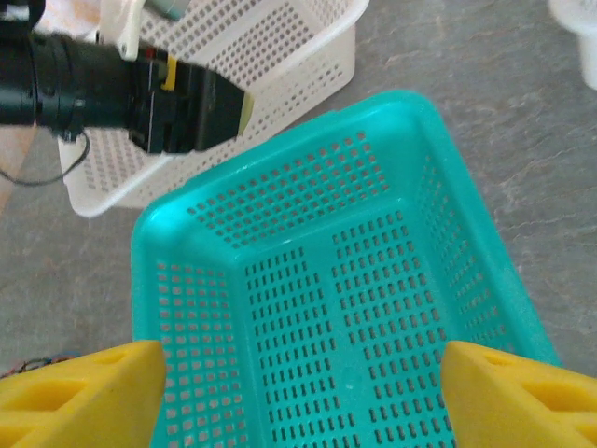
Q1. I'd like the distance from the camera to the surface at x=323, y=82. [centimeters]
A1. Approx. 36.8 cm

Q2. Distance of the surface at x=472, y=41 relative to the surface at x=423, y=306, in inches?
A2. Approx. 10.4 in

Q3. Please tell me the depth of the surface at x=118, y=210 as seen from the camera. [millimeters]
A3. Approx. 491 mm

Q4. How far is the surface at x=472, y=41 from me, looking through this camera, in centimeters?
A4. Approx. 35.8 cm

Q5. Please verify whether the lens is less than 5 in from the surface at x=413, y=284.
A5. No

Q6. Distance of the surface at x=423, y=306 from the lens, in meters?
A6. Approx. 0.299 m

